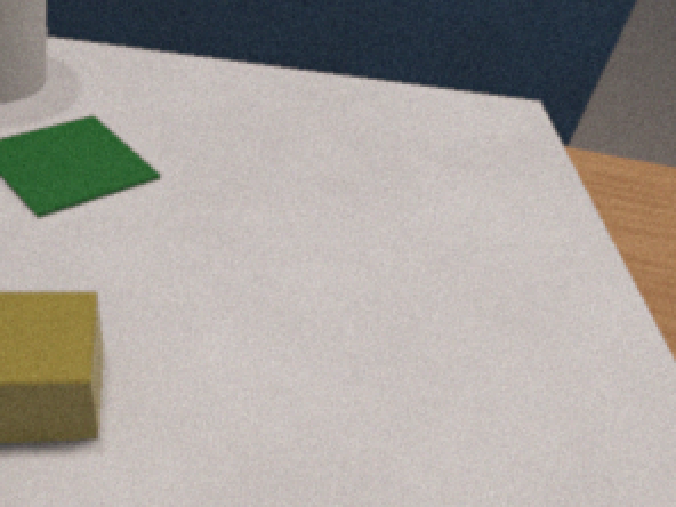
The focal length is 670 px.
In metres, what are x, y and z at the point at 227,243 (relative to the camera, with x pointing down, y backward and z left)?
(-0.003, -0.266, 0.044)

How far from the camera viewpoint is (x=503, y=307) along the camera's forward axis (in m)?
0.27

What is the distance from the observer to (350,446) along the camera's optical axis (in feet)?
0.66

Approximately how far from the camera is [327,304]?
0.25 metres

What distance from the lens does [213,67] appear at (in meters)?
0.38

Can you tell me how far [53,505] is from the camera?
167 millimetres

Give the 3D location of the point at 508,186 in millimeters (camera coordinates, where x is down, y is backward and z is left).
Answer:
(-31, -337, -82)

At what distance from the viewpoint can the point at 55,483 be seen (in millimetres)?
173

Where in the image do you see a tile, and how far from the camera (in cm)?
[67, 165], 28.4 cm

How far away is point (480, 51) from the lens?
2.111 feet

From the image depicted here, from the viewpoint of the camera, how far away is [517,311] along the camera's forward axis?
26.4cm
